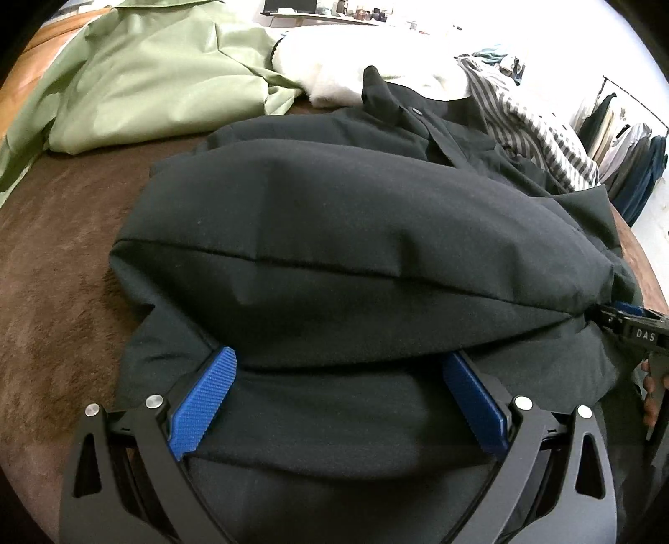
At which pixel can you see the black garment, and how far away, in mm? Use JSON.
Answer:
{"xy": [335, 234], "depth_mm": 94}

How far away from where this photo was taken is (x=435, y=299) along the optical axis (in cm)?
9.3

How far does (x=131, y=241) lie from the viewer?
92mm

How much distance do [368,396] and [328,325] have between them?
3.5 centimetres

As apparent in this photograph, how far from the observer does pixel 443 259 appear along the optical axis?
9.1 centimetres

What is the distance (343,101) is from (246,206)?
315 millimetres

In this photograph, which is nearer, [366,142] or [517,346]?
[517,346]

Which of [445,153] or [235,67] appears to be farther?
[235,67]

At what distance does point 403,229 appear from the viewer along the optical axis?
9.3cm

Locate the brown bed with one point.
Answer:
(54, 268)

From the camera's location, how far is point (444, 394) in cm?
9.8

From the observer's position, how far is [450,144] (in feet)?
0.790

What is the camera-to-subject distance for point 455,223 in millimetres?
95

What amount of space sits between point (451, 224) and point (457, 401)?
0.240 feet

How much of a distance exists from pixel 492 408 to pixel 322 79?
41.7 centimetres

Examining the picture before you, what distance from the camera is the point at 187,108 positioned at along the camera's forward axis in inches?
8.53

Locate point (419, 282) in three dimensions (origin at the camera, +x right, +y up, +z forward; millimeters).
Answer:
(31, -2, 93)

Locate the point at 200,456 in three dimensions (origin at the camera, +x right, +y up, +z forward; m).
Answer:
(-0.051, -0.068, 0.070)

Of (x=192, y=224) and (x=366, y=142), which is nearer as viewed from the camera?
(x=192, y=224)
